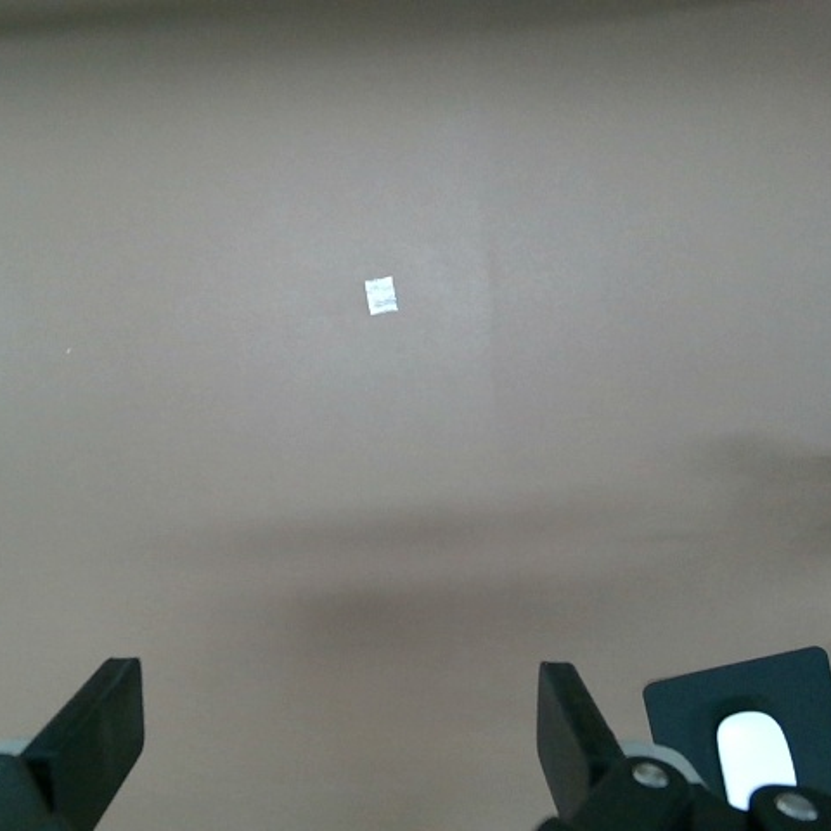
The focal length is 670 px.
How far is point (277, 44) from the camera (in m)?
0.561
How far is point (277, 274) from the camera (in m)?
0.575
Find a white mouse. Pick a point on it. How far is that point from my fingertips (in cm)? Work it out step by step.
Where the fingertips would meet: at (342, 676), depth ≈ 16.4 cm
White mouse: at (753, 753), depth ≈ 56.7 cm
Ahead = object depth - fingertip depth = 56.7 - 16.4 = 40.3 cm
Right of the fingertips ≈ 32.5 cm
Down from the fingertips ≈ 22.0 cm
Distance = √(ahead² + right² + down²) = √(40.3² + 32.5² + 22.0²) = 56.3 cm
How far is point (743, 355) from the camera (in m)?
0.565
